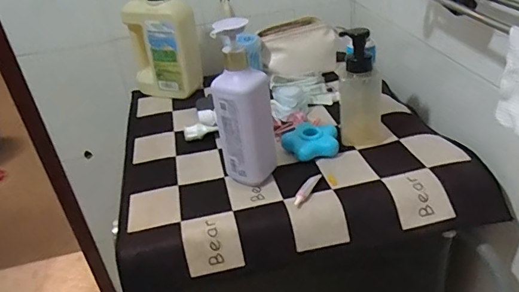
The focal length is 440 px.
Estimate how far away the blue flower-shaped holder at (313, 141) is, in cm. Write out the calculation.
Edges: (280, 141), (338, 141)
Actual size ≈ 10.4 cm
Size in the image = 338 - 280 = 58 px
Distance = focal length × actual size / size in the image = 440 × 10.4 / 58 = 78.9 cm
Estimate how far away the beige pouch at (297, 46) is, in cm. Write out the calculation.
Edges: (257, 34), (337, 34)
Actual size ≈ 19.1 cm
Size in the image = 337 - 257 = 80 px
Distance = focal length × actual size / size in the image = 440 × 19.1 / 80 = 105.0 cm
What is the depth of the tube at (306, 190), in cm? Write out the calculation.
Edges: (319, 174), (295, 206)
Actual size ≈ 6.3 cm
Size in the image = √((319 - 295)² + (206 - 174)²) = 40 px
Distance = focal length × actual size / size in the image = 440 × 6.3 / 40 = 69.3 cm
